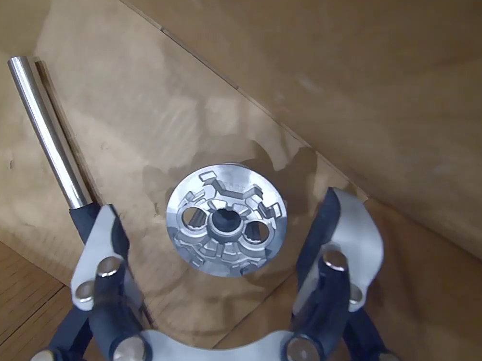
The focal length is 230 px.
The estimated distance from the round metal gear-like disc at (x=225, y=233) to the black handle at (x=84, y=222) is 12 cm.
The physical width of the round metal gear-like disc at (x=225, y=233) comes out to 6 cm.
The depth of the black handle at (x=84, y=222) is 17 cm.
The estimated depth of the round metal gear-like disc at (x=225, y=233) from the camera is 11 cm.
